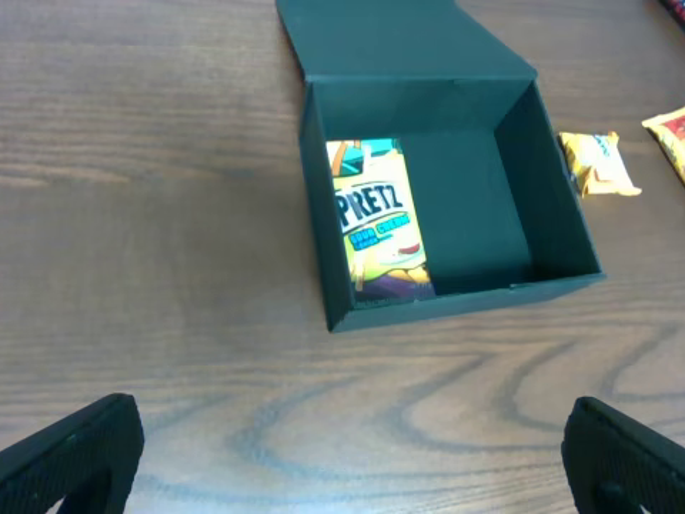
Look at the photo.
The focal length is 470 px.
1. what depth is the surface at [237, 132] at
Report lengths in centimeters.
About 41.6cm
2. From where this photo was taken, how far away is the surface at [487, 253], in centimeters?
About 41.6cm
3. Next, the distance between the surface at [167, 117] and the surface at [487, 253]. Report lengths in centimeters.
About 30.9cm
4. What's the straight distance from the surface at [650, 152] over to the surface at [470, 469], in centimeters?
About 39.0cm
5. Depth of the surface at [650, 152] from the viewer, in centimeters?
About 49.4cm
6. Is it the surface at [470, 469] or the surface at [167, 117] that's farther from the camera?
The surface at [167, 117]
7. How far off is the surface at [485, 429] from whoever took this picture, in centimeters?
About 36.7cm
